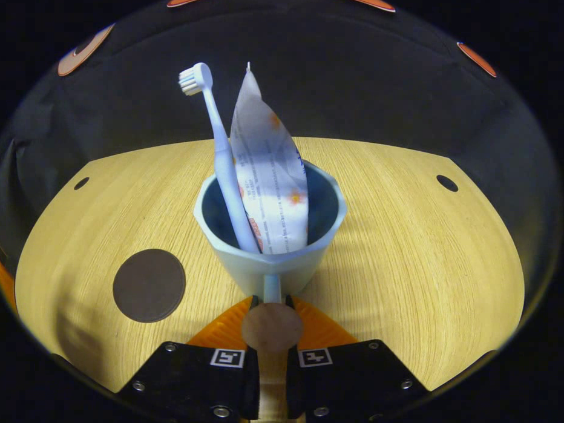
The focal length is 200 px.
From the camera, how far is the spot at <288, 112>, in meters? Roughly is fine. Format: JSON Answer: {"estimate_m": 0.37}
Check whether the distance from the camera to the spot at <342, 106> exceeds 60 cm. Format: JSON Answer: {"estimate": false}
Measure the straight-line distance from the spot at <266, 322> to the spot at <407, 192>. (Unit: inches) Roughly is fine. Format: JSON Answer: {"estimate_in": 13}
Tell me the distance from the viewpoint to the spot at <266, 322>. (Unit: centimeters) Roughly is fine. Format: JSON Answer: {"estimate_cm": 8}
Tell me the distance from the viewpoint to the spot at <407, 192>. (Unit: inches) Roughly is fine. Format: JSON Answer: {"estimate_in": 12}
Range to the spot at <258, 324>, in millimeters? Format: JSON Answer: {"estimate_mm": 75}
